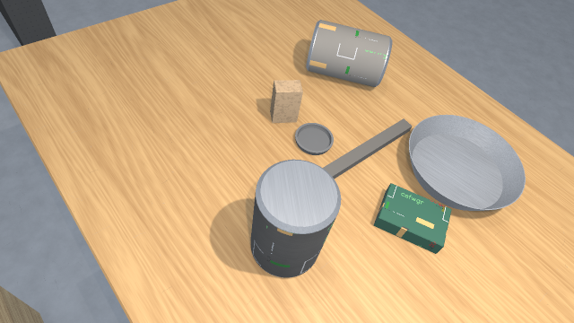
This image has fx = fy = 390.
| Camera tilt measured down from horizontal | 53° |
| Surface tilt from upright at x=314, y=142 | 90° |
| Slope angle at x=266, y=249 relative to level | 90° |
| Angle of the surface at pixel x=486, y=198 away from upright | 90° |
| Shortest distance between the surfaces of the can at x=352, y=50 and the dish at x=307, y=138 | 89 mm |
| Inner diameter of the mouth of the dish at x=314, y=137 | 45 mm |
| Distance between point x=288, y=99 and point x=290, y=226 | 219 mm |
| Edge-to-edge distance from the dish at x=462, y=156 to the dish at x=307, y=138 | 94 mm |
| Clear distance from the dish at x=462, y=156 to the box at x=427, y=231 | 7 mm |
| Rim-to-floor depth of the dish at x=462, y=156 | 25 mm |
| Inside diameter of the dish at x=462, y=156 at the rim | 144 mm |
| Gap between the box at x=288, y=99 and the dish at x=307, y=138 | 12 mm |
